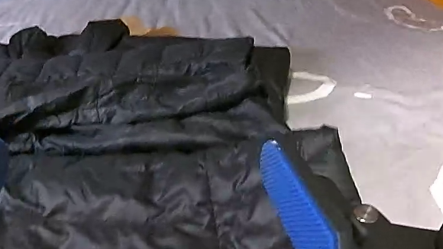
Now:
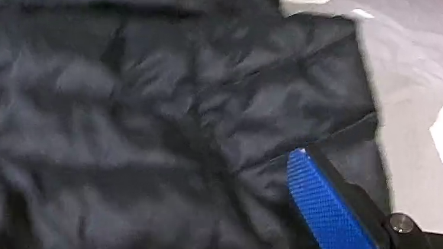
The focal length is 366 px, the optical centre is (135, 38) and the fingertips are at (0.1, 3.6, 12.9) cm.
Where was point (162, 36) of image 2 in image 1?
[181, 170]
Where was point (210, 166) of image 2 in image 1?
out of view
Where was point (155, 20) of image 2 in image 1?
[174, 154]
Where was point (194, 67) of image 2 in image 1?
[208, 192]
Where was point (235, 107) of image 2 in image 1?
[242, 218]
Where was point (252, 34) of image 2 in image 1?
[251, 158]
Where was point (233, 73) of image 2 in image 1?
[239, 191]
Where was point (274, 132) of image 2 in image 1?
[273, 233]
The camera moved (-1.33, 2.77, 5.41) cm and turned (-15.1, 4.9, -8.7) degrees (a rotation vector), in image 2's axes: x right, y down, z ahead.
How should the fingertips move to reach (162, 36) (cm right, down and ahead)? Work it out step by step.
Same point in image 1: (181, 170)
Lens distortion: too large to triangulate
Depth by eye ~ 19.3 cm
Right of the camera = (x - centre x) * depth / focal length = (162 - 135) * 19.3 / 366 = 1.4 cm
Down from the camera = (y - centre y) * depth / focal length = (36 - 38) * 19.3 / 366 = -0.1 cm
Offset = (right, down, depth) - fingertips = (1.4, -0.1, 19.3) - (0.1, 3.6, 12.9) = (1.3, -3.7, 6.4) cm
Between the fingers? no
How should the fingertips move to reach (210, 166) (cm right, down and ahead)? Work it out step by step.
Same point in image 1: out of view, so can't triangulate
Depth by eye ~ 14.8 cm
Right of the camera ~ 3.2 cm
Down from the camera ~ 5.5 cm
Offset = (right, down, depth) - fingertips = (3.2, 5.5, 14.8) - (0.1, 3.6, 12.9) = (3.1, 1.9, 1.9) cm
Between the fingers? no
